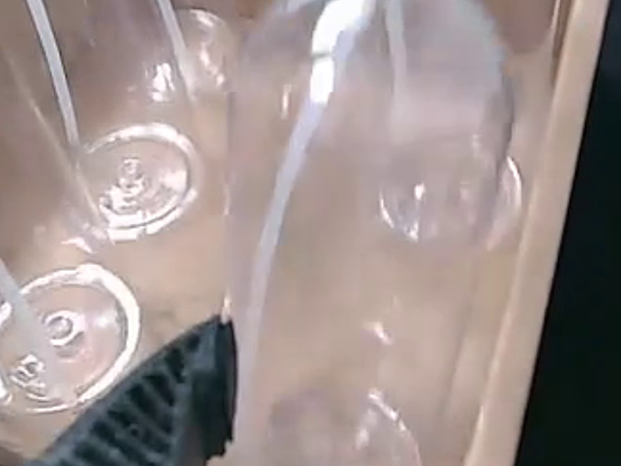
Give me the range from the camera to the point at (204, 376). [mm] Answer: It's 105 mm away.
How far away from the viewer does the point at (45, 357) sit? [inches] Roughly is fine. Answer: Its depth is about 7 in.
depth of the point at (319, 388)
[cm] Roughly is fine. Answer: I'd estimate 19 cm.
